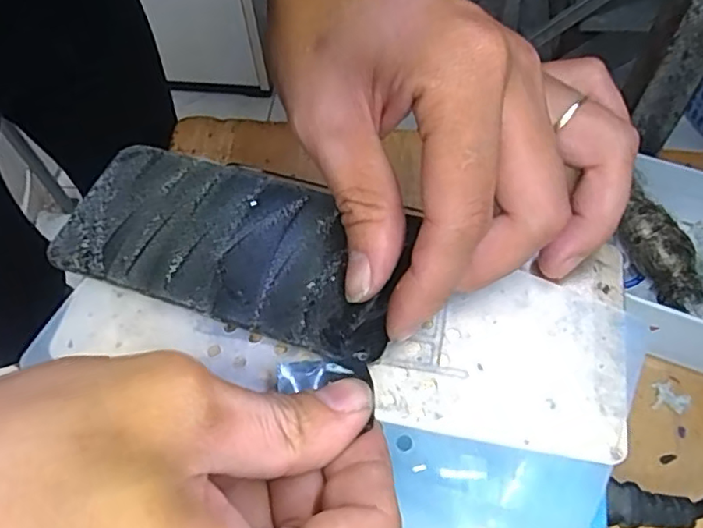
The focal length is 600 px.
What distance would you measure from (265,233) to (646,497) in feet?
0.612

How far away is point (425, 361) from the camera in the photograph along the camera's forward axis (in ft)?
0.649

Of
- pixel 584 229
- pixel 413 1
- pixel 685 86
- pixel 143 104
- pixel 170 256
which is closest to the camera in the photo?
pixel 413 1

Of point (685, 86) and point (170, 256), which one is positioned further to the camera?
point (685, 86)

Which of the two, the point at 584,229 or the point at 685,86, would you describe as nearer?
the point at 584,229

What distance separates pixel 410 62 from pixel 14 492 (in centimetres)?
13.8

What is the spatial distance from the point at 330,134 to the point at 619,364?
4.71 inches

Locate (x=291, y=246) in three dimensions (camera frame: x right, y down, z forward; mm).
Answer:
(-22, -6, 217)

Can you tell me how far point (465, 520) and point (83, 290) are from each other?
0.494 ft

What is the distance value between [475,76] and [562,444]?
0.112 metres

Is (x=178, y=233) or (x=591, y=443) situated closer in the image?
(x=591, y=443)

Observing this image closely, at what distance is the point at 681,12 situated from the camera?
29.4cm

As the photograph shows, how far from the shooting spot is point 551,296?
0.207 meters

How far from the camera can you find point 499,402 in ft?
0.620

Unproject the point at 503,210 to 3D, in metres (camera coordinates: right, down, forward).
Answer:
(0.047, -0.017, 0.184)

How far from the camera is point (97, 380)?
128 millimetres

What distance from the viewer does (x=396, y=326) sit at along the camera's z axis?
191mm

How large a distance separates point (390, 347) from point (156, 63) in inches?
21.60

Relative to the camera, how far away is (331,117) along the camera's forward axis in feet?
0.625

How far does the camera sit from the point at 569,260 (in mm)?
200

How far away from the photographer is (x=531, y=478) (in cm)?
17.9

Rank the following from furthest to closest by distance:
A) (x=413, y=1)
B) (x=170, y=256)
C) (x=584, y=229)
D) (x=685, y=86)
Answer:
(x=685, y=86), (x=170, y=256), (x=584, y=229), (x=413, y=1)

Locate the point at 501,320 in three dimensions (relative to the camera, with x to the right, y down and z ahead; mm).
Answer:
(51, 19, 203)
